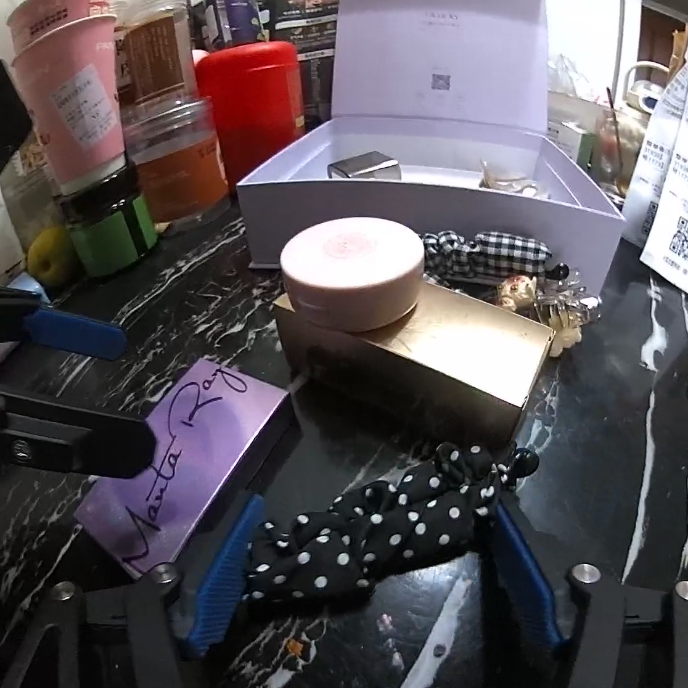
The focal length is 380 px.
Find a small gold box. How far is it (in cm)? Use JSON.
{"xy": [460, 364], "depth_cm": 11.6}
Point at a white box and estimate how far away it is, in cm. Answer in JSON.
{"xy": [439, 85], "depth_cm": 28.3}
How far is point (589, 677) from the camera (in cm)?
4.2
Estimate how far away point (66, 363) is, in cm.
18.0
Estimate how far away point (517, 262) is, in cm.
15.8
